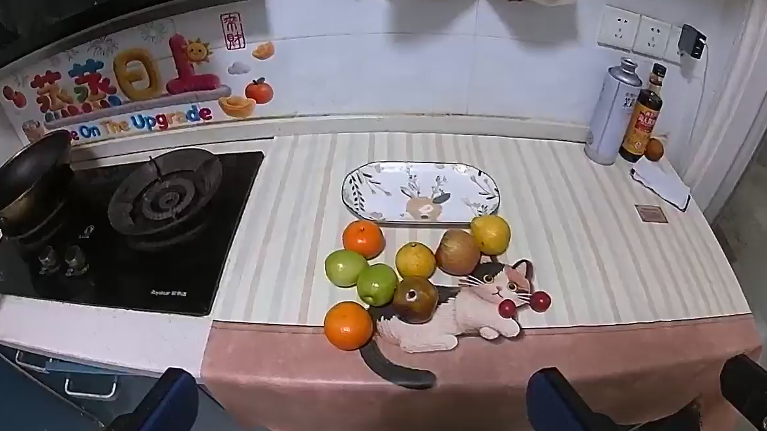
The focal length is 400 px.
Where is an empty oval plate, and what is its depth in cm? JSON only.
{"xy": [421, 192], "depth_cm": 71.8}
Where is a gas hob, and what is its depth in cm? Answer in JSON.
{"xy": [129, 227], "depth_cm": 66.3}
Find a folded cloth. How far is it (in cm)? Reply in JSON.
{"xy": [661, 185], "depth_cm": 70.6}
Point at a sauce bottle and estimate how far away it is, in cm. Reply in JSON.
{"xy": [643, 116], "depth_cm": 68.2}
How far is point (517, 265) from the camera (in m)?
0.610
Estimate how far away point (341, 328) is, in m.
0.510
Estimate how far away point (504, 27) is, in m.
0.650
